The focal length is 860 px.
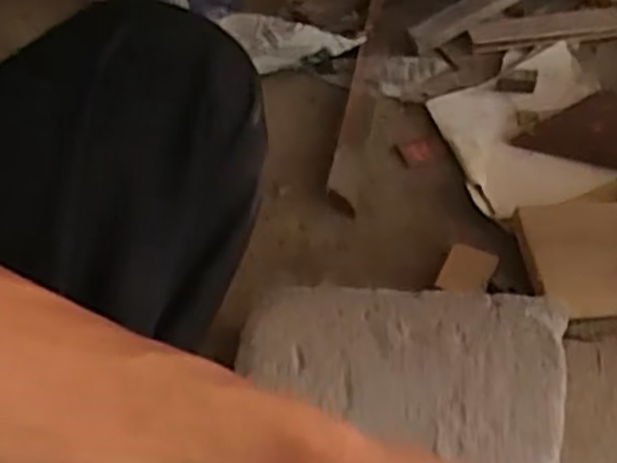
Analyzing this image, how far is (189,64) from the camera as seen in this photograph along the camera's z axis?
1.250ft

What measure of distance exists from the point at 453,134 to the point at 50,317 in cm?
57.0

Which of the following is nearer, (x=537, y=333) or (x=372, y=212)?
(x=537, y=333)

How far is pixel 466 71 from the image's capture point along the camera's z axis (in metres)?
0.91

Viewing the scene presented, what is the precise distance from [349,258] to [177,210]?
1.169 ft

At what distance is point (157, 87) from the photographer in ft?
1.29

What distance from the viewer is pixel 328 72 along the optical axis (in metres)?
0.91

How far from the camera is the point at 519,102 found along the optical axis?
0.87m

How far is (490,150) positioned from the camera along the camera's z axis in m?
0.84

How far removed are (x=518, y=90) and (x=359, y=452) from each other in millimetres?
626

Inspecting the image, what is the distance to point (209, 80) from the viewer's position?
38.1 centimetres

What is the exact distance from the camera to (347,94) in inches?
35.30

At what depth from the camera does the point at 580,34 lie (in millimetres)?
918

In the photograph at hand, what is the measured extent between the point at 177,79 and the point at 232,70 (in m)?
0.03

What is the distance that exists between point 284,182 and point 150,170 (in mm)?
402

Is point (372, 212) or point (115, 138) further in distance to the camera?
point (372, 212)

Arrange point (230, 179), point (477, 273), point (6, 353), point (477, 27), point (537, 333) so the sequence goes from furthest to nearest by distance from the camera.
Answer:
point (477, 27) > point (477, 273) > point (537, 333) > point (230, 179) > point (6, 353)

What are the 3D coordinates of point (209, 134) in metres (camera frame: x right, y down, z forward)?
(-0.044, -0.044, 0.394)

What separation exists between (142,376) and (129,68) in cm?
14.1

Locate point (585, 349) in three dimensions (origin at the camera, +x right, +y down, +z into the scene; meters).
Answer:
(0.231, 0.099, 0.697)

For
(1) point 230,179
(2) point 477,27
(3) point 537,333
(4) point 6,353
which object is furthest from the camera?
(2) point 477,27

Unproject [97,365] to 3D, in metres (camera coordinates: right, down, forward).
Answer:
(-0.078, 0.050, 0.332)
